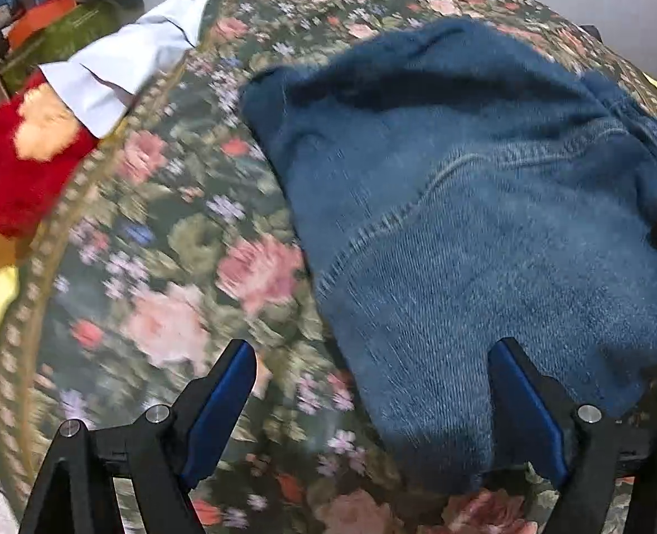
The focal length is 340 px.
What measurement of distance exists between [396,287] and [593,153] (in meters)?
0.121

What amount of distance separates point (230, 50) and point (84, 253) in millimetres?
318

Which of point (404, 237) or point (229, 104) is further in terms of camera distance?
point (229, 104)

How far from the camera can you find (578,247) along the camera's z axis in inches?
4.25

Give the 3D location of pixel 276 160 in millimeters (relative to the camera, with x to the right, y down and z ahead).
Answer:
(-41, -81, 256)

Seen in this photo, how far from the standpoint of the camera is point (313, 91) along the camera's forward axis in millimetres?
215

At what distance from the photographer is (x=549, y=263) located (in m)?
0.110

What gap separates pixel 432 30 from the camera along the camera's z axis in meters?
0.166

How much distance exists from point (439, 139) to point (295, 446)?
19.6cm

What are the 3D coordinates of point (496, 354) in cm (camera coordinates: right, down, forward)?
(5.3, 2.9, 9.8)

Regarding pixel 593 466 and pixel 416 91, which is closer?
pixel 593 466

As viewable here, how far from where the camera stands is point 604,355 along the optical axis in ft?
0.295

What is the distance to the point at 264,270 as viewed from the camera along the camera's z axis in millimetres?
245

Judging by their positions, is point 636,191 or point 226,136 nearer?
point 636,191

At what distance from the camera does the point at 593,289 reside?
0.098 metres

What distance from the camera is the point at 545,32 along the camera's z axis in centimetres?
31.3
